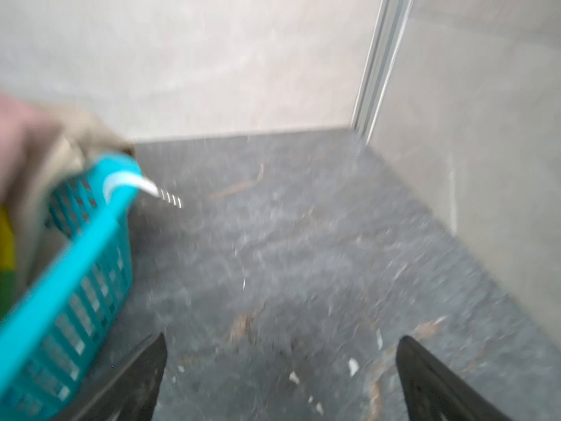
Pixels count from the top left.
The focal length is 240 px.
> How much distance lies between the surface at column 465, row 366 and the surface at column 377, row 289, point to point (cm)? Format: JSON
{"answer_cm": 8.2}
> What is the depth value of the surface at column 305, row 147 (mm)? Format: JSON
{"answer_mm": 418}
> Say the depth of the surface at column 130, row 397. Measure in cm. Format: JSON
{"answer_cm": 7.1}
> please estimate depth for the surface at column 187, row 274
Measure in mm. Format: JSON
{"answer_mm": 235}
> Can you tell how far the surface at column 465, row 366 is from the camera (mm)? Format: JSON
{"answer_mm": 187}
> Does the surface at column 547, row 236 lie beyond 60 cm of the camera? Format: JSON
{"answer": false}
